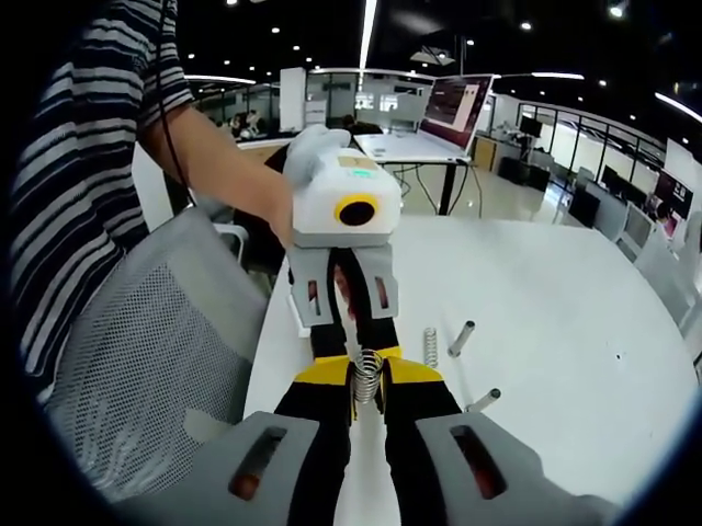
Is there a pin in this image?
Answer:
yes
